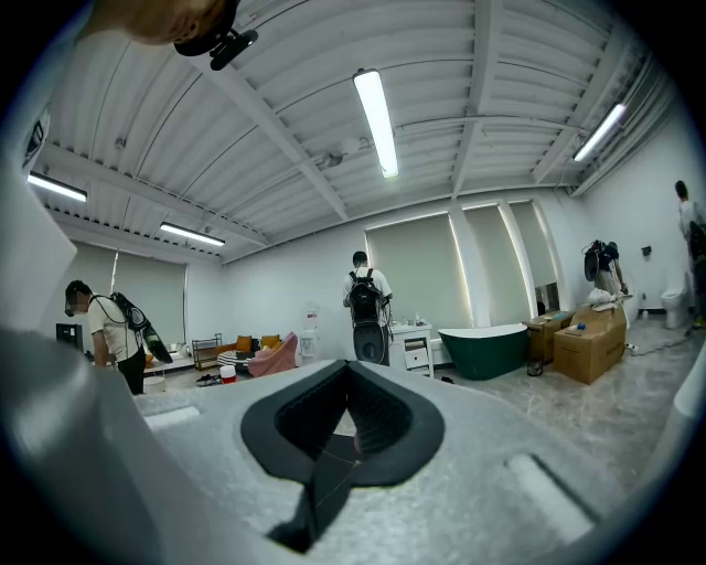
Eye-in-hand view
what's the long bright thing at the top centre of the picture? a ceiling light
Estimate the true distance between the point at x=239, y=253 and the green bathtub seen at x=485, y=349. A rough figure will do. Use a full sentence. From the point at x=239, y=253 to the green bathtub seen at x=485, y=349 it is 5.1 meters.
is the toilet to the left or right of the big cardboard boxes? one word right
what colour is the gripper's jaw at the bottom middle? black
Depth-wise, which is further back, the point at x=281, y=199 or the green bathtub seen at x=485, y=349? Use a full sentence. Comparing the point at x=281, y=199 with the green bathtub seen at x=485, y=349, the object at greater depth is the point at x=281, y=199.
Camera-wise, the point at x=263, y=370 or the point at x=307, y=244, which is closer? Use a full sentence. In the depth comparison of the point at x=263, y=370 and the point at x=307, y=244, the closer one is the point at x=263, y=370.
